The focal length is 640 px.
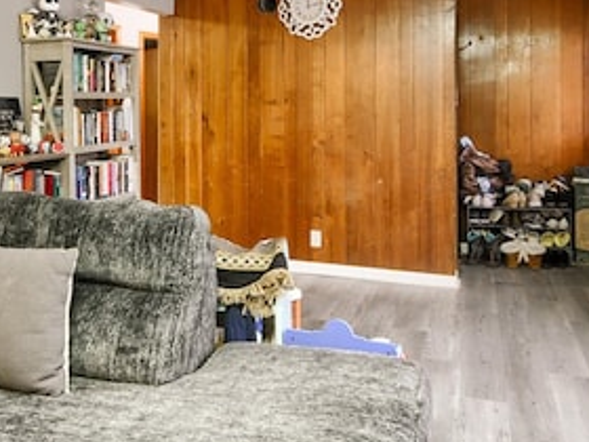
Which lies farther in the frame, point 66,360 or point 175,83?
point 175,83

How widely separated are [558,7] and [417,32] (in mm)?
1791

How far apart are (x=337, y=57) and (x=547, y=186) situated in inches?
87.8

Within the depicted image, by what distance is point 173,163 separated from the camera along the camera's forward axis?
5383 millimetres

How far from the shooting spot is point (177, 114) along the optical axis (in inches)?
210

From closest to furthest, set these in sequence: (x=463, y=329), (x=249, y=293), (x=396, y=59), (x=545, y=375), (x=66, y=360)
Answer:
(x=66, y=360) → (x=249, y=293) → (x=545, y=375) → (x=463, y=329) → (x=396, y=59)

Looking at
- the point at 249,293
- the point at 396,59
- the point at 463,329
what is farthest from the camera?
the point at 396,59

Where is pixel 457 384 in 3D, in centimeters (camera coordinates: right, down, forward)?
(75, 74, 316)

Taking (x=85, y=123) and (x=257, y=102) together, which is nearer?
(x=85, y=123)

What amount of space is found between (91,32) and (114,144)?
0.69 metres

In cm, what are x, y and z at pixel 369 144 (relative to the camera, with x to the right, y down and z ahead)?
(56, -60, 491)

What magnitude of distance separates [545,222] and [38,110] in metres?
4.30

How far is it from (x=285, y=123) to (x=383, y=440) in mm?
3742

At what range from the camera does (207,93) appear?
522 centimetres

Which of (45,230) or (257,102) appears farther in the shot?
(257,102)

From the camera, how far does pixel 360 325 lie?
13.0ft

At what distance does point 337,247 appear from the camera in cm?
510

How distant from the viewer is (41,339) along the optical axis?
1.85 meters

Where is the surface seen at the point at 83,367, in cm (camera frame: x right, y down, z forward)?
(-66, 44, 200)

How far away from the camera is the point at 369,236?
501 centimetres

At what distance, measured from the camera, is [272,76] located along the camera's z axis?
198 inches

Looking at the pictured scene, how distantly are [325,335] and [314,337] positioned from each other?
41 millimetres

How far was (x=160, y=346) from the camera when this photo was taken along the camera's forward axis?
1962mm
